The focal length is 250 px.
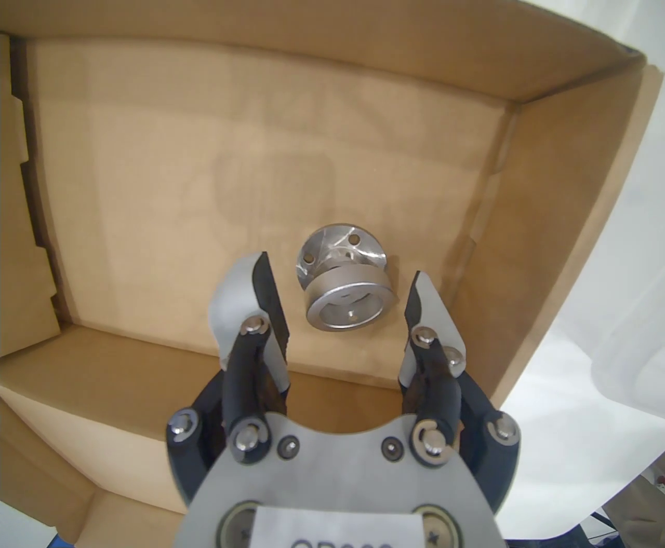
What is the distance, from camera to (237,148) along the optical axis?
0.140 meters

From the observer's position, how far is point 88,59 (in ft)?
0.402

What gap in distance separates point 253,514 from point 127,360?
0.609 ft

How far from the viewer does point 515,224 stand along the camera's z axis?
0.117 meters

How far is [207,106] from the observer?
13.1cm

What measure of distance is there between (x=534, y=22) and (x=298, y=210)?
124 mm

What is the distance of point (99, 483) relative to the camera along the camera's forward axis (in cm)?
23.0

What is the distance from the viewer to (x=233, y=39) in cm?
11.4

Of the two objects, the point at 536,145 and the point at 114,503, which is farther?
the point at 114,503

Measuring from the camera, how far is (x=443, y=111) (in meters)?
0.126

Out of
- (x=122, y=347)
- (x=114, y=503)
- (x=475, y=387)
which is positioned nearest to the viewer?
(x=475, y=387)

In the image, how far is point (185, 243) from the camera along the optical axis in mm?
164

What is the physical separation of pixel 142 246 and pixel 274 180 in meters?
0.105

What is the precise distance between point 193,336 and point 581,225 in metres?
0.234

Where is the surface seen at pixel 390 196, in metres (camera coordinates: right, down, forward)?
(0.036, -0.046, 0.145)

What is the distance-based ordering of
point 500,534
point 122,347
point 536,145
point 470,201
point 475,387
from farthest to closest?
point 122,347, point 470,201, point 536,145, point 475,387, point 500,534

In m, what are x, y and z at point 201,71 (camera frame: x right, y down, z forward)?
(-0.068, -0.108, 0.125)

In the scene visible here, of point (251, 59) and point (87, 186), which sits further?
point (87, 186)

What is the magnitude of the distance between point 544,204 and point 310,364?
0.172 meters

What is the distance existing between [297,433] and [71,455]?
27.9cm

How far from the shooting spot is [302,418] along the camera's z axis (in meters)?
0.163

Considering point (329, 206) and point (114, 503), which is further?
point (114, 503)

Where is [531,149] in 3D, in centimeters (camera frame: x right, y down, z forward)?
(9.6, -5.9, 11.2)
